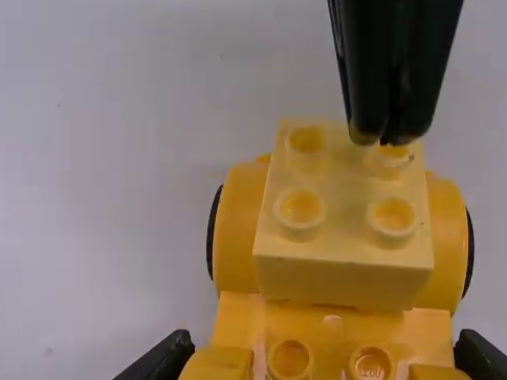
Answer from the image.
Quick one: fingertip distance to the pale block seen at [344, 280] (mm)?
29mm from the fingertips.

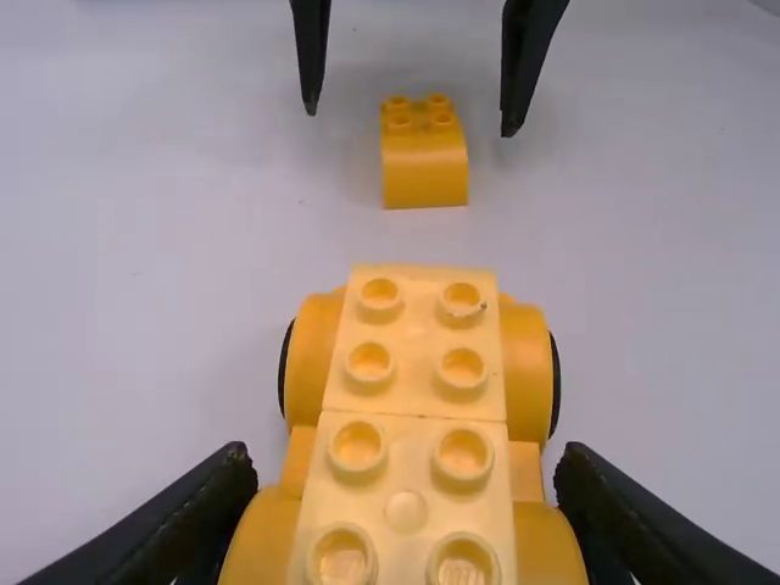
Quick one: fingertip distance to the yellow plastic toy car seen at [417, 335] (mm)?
28mm from the fingertips.

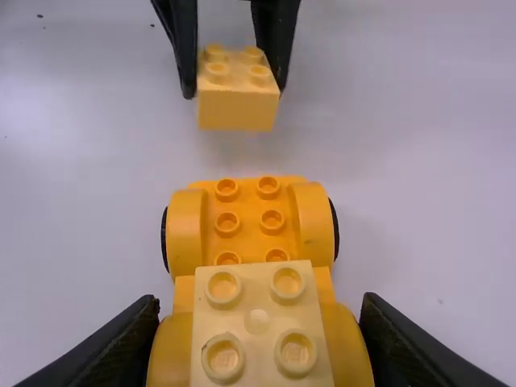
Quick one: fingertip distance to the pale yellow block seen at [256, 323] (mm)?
19mm from the fingertips.

